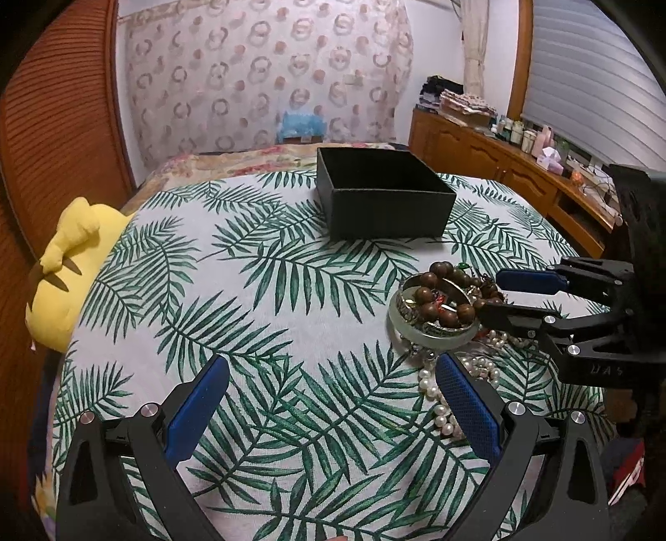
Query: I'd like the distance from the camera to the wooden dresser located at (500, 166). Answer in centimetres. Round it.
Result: ~115 centimetres
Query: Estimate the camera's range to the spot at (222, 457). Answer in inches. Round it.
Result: ~4 inches
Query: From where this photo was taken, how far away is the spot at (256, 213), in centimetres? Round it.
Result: ~28 centimetres
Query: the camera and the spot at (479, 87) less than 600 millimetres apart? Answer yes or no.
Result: no
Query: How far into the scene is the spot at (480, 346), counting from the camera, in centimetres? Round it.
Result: ~17 centimetres
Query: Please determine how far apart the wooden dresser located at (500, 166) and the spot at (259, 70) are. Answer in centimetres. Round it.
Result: ~180 centimetres
